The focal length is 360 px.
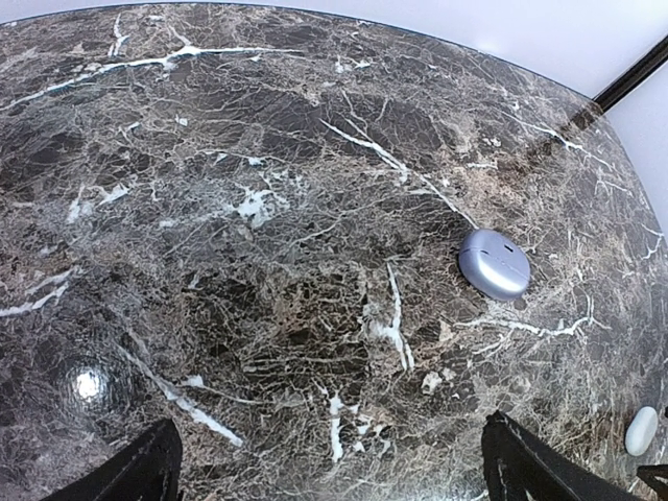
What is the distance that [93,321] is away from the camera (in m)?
0.166

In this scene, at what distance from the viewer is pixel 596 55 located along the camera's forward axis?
463mm

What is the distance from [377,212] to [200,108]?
0.151 metres

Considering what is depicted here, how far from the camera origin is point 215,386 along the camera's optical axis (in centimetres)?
17.6

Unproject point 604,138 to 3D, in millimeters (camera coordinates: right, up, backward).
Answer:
(496, 201, -478)

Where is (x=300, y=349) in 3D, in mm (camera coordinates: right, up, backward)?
(-14, -55, -198)

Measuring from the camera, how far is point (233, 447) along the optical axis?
0.166 meters

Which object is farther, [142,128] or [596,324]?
[596,324]

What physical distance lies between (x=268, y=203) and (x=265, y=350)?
0.093m

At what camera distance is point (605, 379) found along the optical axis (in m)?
0.269

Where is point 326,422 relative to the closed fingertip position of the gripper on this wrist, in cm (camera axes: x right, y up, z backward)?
(-0.2, -4.2, -9.4)

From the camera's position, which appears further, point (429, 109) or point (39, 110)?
point (429, 109)

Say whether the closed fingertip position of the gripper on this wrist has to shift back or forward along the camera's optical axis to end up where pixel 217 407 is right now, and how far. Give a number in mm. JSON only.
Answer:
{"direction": "forward", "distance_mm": 80}

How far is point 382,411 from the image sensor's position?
0.649 feet

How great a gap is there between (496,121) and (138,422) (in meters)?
0.421

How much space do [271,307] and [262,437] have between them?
0.244ft

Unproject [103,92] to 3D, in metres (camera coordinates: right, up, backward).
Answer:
(-0.169, 0.122, -0.219)

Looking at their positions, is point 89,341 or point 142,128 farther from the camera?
point 142,128

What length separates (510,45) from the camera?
0.447 meters

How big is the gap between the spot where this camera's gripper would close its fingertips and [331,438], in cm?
10.4

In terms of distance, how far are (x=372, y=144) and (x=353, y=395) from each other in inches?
7.31

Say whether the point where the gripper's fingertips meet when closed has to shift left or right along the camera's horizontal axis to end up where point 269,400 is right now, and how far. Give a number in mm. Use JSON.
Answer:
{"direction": "left", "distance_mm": 33}

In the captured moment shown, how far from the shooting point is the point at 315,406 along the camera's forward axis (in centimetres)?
18.8

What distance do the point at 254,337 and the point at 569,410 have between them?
27.2 centimetres

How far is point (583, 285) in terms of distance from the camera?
30.3 cm

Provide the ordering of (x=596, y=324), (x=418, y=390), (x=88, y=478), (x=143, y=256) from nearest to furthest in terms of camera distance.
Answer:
(x=88, y=478)
(x=143, y=256)
(x=418, y=390)
(x=596, y=324)

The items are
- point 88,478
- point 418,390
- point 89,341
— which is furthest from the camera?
point 418,390
